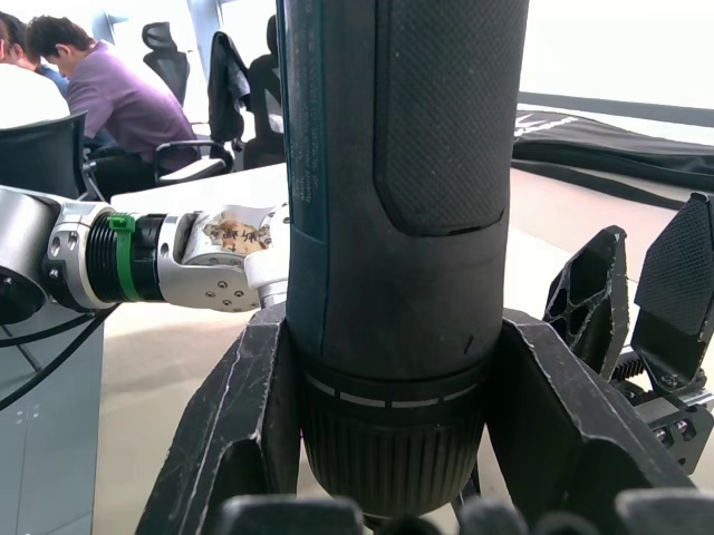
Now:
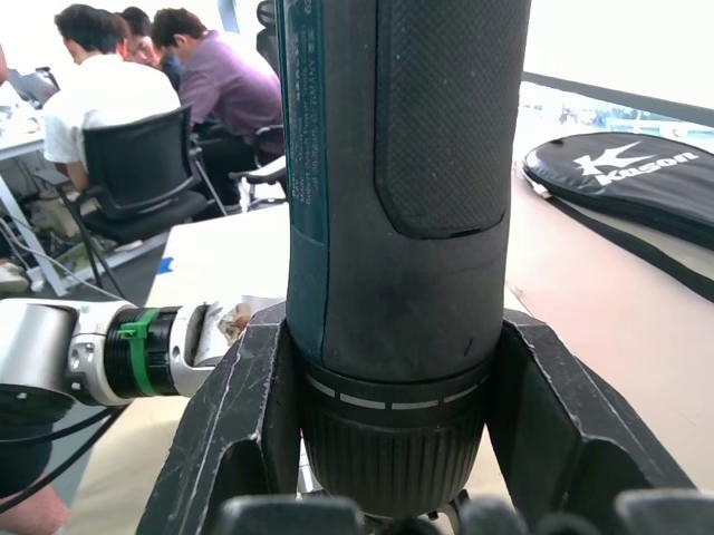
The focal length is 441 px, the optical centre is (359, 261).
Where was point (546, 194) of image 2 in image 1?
hidden
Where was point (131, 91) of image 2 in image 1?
[13, 94]
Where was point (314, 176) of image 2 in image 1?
on the gripper
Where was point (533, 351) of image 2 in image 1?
on the gripper
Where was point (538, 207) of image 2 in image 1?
hidden
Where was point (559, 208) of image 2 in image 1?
hidden
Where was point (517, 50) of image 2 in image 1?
on the gripper
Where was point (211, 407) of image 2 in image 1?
on the gripper
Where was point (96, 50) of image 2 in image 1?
out of view
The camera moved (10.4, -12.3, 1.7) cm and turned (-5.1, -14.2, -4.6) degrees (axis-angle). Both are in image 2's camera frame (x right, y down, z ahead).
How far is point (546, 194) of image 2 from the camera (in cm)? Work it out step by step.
Match in image 1: hidden, so can't triangulate
Estimated depth: about 61.6 cm
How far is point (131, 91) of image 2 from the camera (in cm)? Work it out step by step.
Match in image 1: (13, 94)
Lens distortion: small
Without the rotation = (13, 94) rotated by (5.1, 14.2, 4.6) degrees = (168, 54)
Parallax in x = 168 - 131 = 37 px
Pixels from centre = 168 - 359 = -191 px
Depth = (focal length * move right - pixels from centre * move ahead) / parallax = (441 * 10.4 - (-191) * 1.7) / 37 = (4586.4 - (-324.7)) / 37 = 4911.1 / 37 = 132.7 cm
